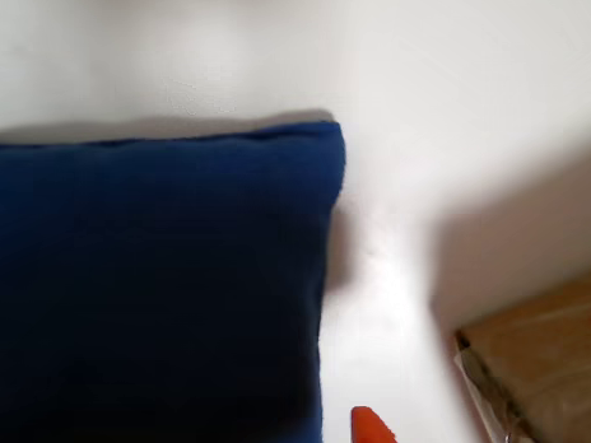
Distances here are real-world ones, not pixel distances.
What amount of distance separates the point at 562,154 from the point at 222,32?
0.081 metres

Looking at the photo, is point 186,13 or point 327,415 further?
point 327,415

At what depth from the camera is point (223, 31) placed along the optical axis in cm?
9.2

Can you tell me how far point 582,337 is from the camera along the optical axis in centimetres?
8.4

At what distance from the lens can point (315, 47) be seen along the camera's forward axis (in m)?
0.093

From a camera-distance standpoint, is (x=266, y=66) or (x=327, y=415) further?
(x=327, y=415)

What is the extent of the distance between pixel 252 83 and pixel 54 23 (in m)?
0.042

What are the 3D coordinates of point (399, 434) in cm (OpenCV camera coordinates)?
(2.7, 5.6, 11.8)

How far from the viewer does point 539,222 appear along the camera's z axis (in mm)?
103

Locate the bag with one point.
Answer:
(129, 309)

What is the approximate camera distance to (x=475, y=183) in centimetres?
10.1

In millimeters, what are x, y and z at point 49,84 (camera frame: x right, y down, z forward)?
(-52, -29, 96)

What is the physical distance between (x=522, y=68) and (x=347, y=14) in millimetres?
40

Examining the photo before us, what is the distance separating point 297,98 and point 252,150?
1.5 centimetres

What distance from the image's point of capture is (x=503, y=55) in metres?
0.093

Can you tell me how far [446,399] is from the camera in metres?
0.115

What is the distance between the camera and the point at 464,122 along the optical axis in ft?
0.318
